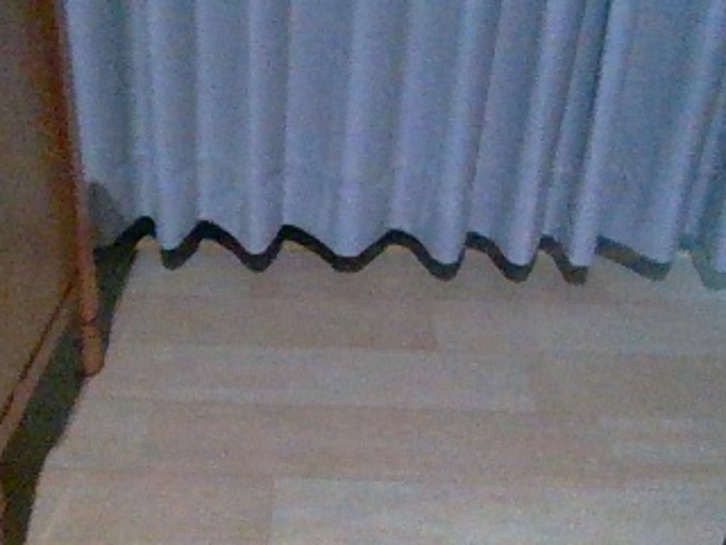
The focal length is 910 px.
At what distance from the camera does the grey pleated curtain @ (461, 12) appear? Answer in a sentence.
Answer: The grey pleated curtain @ (461, 12) has a depth from the camera of 1.104 meters.
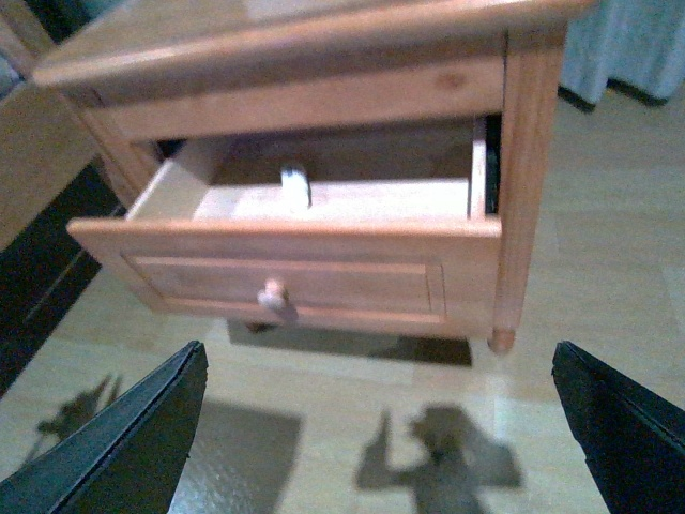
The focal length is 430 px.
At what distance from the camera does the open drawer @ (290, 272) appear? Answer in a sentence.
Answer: The open drawer @ (290, 272) has a depth from the camera of 0.375 meters.
